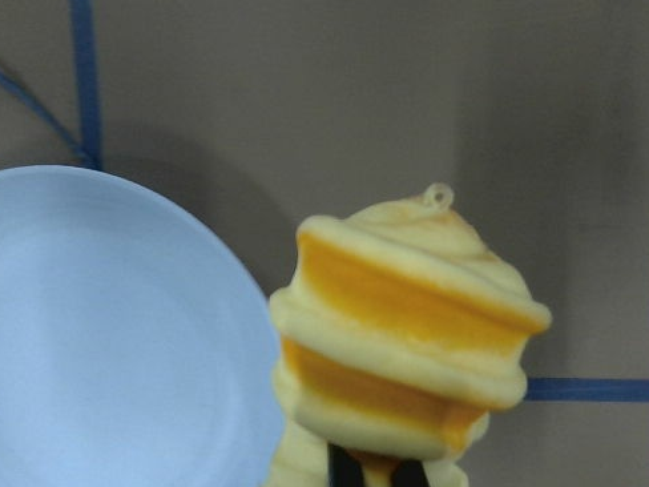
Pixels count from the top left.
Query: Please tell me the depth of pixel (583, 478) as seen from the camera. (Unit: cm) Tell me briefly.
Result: Roughly 26.6 cm from the viewpoint.
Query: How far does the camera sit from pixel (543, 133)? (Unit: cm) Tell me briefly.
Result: Roughly 24.8 cm from the viewpoint.
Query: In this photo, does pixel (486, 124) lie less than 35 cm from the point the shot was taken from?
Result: Yes.
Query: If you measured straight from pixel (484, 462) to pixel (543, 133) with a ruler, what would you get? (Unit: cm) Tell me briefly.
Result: Estimated: 14.3 cm.
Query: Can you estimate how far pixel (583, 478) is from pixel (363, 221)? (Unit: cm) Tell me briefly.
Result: Just about 18.3 cm.
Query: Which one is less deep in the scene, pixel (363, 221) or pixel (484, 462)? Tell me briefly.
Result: Pixel (363, 221) is in front.
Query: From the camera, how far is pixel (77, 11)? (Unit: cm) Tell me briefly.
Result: I'd estimate 26.3 cm.
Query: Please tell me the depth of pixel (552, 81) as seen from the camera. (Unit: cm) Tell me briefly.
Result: Roughly 24.5 cm from the viewpoint.
